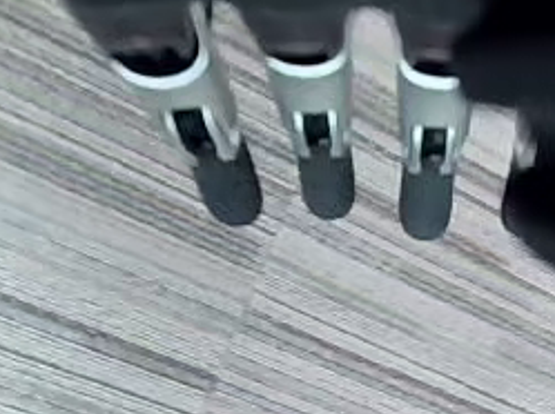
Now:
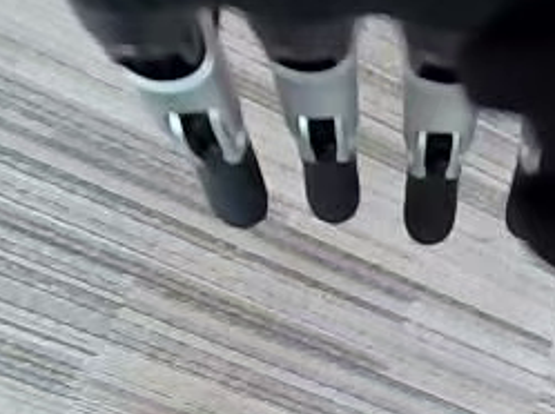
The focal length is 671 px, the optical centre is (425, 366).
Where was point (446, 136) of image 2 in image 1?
on the gripper
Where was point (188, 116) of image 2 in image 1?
on the gripper
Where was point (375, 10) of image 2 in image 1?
on the gripper
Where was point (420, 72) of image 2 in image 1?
on the gripper
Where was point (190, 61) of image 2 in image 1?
on the gripper
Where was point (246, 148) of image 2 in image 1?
on the gripper
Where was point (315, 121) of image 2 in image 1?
on the gripper
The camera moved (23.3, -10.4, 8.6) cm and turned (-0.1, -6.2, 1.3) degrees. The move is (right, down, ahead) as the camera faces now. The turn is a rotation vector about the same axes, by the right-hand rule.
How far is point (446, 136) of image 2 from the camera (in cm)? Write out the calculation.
Same point in image 1: it moves with the camera, so can't triangulate
Depth: about 15.9 cm
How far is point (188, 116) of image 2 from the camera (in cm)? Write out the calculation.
Same point in image 1: it moves with the camera, so can't triangulate
Depth: about 13.7 cm
